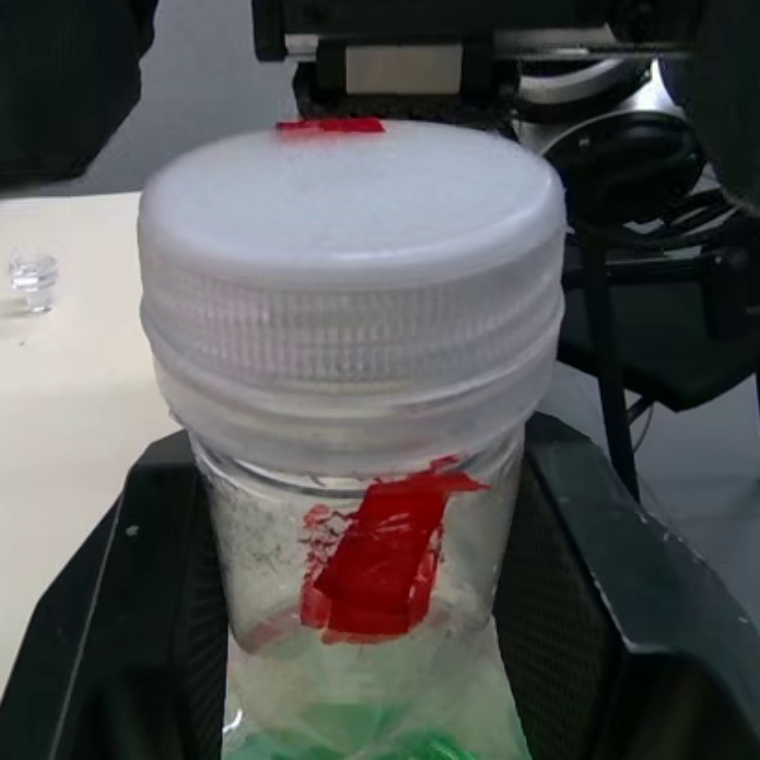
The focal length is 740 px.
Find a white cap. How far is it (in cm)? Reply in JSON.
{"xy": [354, 290], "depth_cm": 5.2}
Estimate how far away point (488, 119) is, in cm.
10.9
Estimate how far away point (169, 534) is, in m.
0.064
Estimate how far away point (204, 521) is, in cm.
6.8
